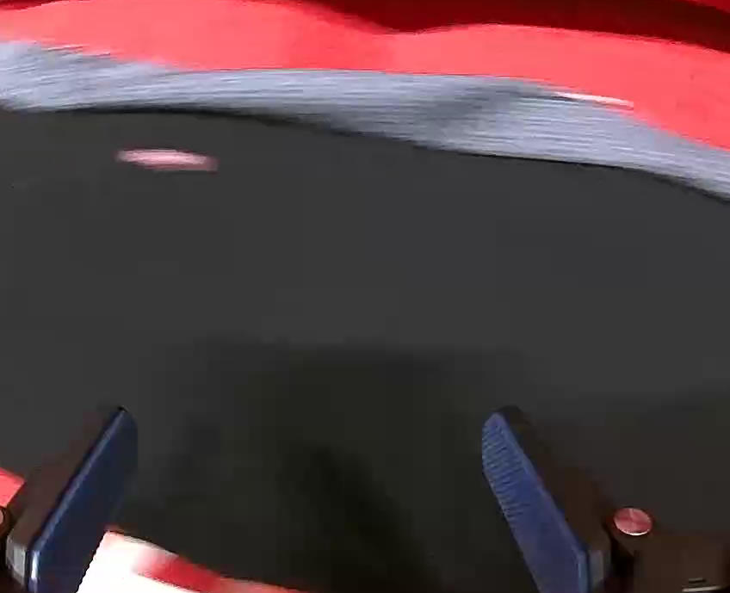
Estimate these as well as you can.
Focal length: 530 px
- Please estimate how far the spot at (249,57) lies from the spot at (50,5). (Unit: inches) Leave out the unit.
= 6.3
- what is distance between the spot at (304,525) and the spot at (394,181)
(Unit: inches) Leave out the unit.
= 4.9
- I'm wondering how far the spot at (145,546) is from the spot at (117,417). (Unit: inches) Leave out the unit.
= 3.7
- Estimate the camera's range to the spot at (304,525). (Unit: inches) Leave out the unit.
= 6.3
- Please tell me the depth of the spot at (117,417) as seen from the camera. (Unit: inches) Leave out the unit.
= 3.8
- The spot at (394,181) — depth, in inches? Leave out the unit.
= 7.5
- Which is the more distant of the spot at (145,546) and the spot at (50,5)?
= spot at (50,5)
